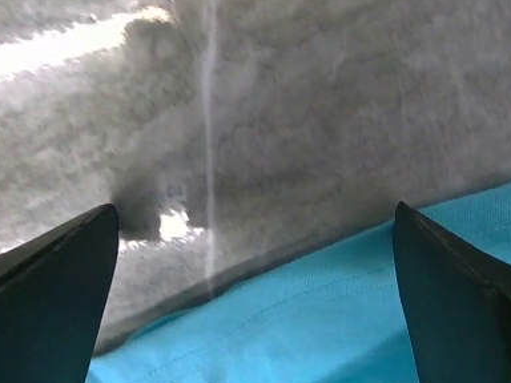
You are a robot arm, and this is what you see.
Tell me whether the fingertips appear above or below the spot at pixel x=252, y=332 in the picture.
above

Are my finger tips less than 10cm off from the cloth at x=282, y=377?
yep

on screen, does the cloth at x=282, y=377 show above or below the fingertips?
below

